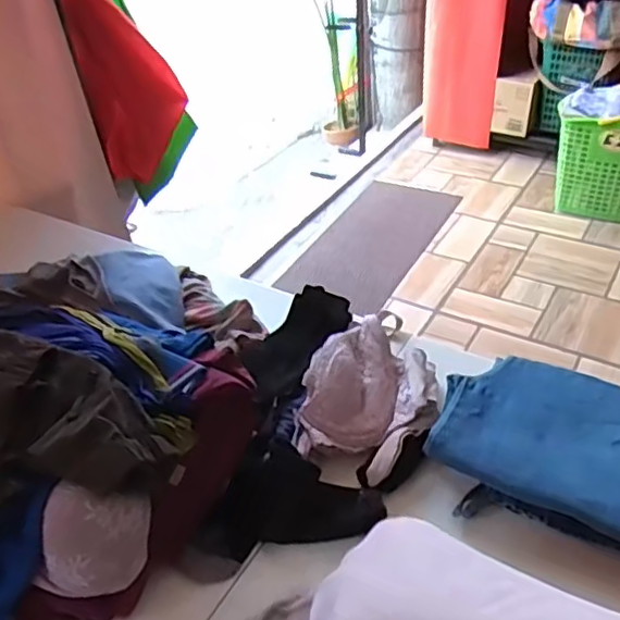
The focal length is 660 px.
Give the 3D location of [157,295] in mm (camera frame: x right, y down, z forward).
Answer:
(-223, -21, 958)

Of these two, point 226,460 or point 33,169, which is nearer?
point 226,460

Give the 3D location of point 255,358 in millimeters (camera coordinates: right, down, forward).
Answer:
(-73, 64, 875)

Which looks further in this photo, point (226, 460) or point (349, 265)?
point (349, 265)

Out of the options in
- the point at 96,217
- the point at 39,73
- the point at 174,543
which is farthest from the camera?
the point at 96,217

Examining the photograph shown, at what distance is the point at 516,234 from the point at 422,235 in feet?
1.151

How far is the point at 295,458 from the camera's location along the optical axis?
2.417 feet

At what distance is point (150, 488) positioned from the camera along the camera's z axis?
62.3 centimetres

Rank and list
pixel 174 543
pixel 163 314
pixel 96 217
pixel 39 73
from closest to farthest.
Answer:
pixel 174 543
pixel 163 314
pixel 39 73
pixel 96 217

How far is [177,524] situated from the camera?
2.243 ft

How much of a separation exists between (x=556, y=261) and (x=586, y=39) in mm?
899

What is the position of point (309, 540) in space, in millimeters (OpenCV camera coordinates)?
(-1, 243, 696)

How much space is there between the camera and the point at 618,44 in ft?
8.160

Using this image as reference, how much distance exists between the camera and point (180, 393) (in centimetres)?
69.6

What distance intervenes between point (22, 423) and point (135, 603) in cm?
20.6

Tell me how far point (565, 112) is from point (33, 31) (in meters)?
1.865

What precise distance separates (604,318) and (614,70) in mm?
1092

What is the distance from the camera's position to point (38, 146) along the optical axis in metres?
1.408

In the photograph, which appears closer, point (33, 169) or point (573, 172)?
point (33, 169)

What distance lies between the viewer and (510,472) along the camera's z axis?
0.664 m

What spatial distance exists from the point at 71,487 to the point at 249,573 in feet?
0.669

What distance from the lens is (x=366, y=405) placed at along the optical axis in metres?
0.782

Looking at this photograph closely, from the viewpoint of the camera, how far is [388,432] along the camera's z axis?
0.761 metres
